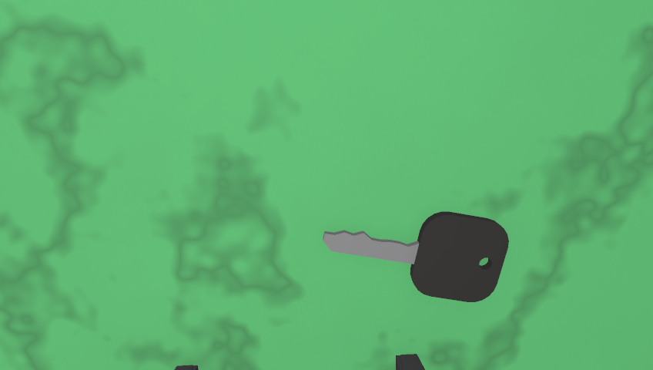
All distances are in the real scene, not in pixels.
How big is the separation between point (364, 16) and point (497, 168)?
0.06 meters

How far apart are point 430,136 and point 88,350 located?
126 millimetres

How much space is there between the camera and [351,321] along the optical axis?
15.4cm

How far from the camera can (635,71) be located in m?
0.14

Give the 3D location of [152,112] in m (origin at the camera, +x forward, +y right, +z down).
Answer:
(0.134, -0.049, -0.020)

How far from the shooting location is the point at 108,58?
13.0 cm

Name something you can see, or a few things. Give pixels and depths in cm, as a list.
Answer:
- key (440, 254): 14.6 cm

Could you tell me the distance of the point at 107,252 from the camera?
0.474ft

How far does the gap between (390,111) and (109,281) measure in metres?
0.10

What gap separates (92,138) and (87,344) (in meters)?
0.07

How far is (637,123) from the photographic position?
0.461ft

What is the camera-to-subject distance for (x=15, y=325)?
0.491ft

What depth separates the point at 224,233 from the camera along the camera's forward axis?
14.5 centimetres

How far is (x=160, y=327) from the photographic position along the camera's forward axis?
152mm

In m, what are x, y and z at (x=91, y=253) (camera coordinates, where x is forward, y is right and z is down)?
(0.145, -0.071, 0.021)
